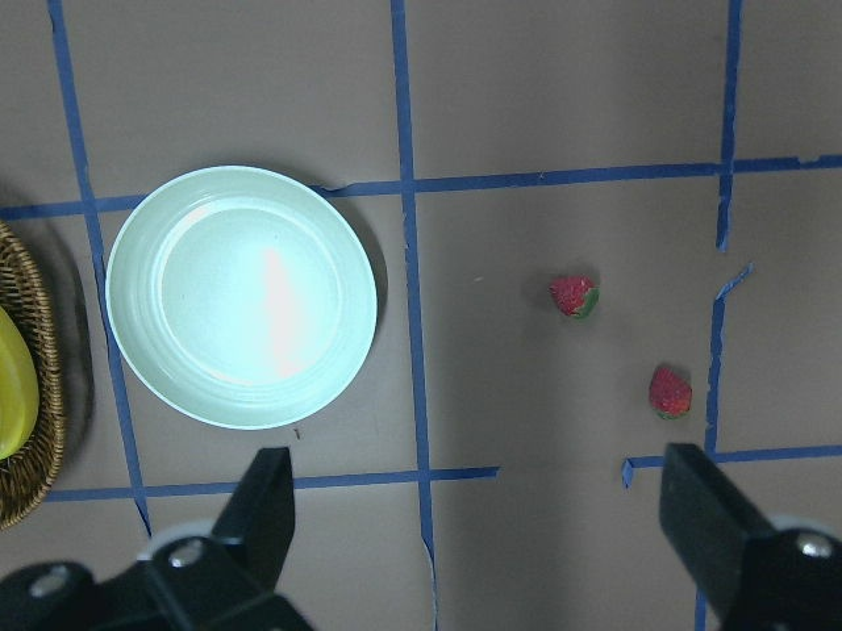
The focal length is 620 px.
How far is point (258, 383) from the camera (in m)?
0.484
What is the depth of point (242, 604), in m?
0.083
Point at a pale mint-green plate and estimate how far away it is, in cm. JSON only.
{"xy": [241, 296], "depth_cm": 47.0}
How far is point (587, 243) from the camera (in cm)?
47.0
